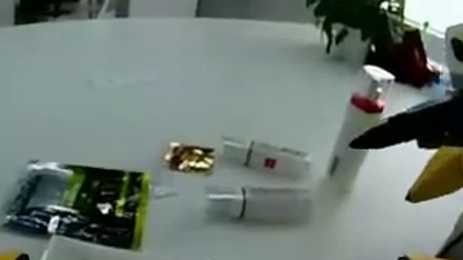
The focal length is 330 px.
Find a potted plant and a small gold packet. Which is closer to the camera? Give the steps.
Potted plant: at (359, 20), depth ≈ 96.8 cm
Small gold packet: at (185, 159), depth ≈ 43.3 cm
Compare the depths: 43.3 < 96.8
Answer: small gold packet
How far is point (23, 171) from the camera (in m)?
0.348
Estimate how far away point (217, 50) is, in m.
0.941
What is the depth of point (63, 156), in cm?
39.5
